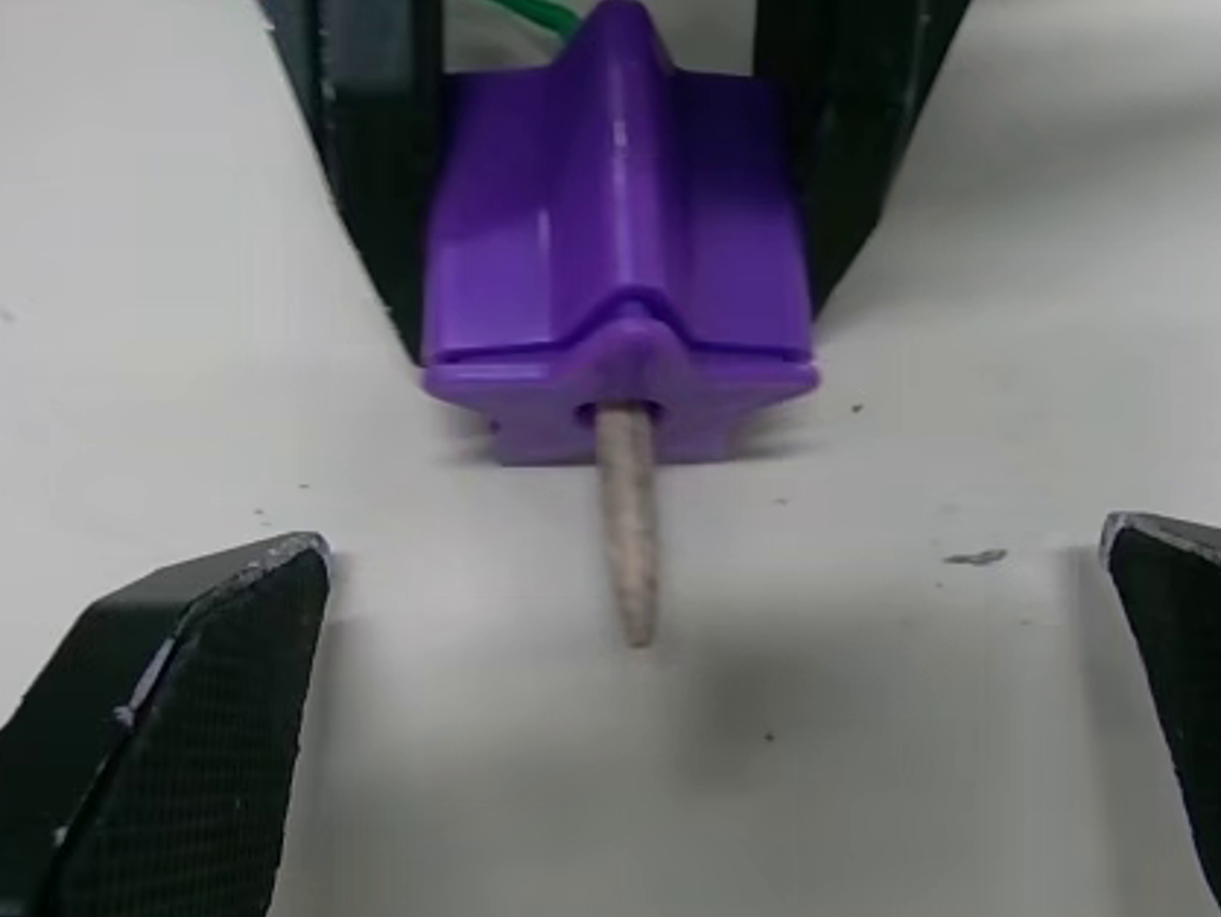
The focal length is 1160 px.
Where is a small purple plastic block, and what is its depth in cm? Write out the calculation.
Location: (614, 223)
Edges: (613, 1), (621, 398)
Span in the image = sqrt((621 - 613)^2 + (398 - 1)^2) = 397 px
Actual span: about 3.2 cm
Depth = focal length * actual span / span in the image = 1160 * 3.2 / 397 = 9.4 cm
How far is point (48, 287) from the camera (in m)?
0.117
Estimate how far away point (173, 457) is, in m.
0.112
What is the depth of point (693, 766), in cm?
10.7
